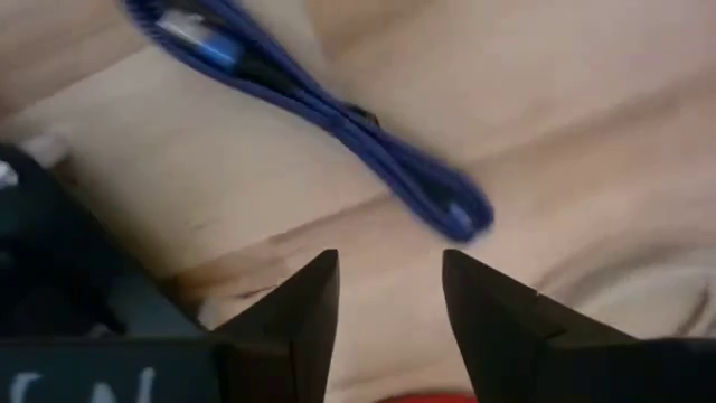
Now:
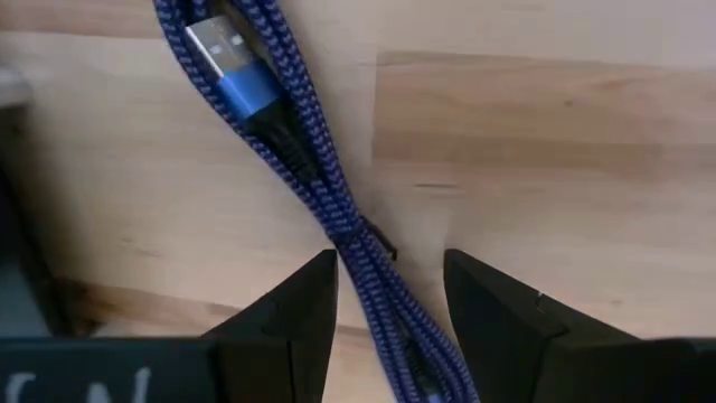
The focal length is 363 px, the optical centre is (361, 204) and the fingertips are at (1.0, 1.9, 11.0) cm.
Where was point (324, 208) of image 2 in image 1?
[314, 108]
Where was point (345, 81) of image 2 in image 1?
[279, 11]
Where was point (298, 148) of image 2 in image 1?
[275, 72]
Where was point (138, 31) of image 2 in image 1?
[122, 53]
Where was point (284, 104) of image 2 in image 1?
[252, 49]
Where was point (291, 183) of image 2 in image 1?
[283, 99]
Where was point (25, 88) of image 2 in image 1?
[62, 142]
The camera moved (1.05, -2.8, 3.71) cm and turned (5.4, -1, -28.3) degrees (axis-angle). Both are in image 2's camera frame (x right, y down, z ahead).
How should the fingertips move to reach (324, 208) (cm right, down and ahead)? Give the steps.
In image 1: (314, 108)
Lens distortion: small
Without the rotation = (314, 108) rotated by (-5.4, 1, 28.3) degrees = (363, 134)
Shift in y = 134 - 208 = -74 px
Pixels from centre = 134 - 204 = -70 px
Depth = (focal length × move down - pixels from centre × move ahead) / shift = (363 × (-2.8) - (-70) × 3.71) / (-74) = (-1016.4 - (-259.7)) / (-74) = -756.7 / (-74) = 10.2 cm
Right of the camera = (x - centre x) × depth / focal length = (324 - 361) × 10.2 / 363 = -1.0 cm
Down from the camera = (y - centre y) × depth / focal length = (208 - 204) × 10.2 / 363 = 0.1 cm
From the fingertips = (right, down, depth) - fingertips = (-1.0, 0.1, 10.2) - (1.0, 1.9, 11.0) = (-2.0, -1.8, -0.8) cm
Between the fingers? no
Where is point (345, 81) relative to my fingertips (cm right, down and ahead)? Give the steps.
In image 1: (279, 11)
Lens distortion: small
Without the rotation = (279, 11) rotated by (-5.4, 1, 28.3) degrees = (377, 39)
Shift in y = 39 - 81 = -42 px
Pixels from centre = 39 - 204 = -165 px
Depth = (focal length × move down - pixels from centre × move ahead) / shift = (363 × (-2.8) - (-165) × 3.71) / (-42) = (-1016.4 - (-612.15)) / (-42) = -404.25 / (-42) = 9.6 cm
Right of the camera = (x - centre x) × depth / focal length = (345 - 361) × 9.6 / 363 = -0.4 cm
Down from the camera = (y - centre y) × depth / focal length = (81 - 204) × 9.6 / 363 = -3.3 cm
From the fingertips = (right, down, depth) - fingertips = (-0.4, -3.3, 9.6) - (1.0, 1.9, 11.0) = (-1.4, -5.2, -1.4) cm
Between the fingers? no
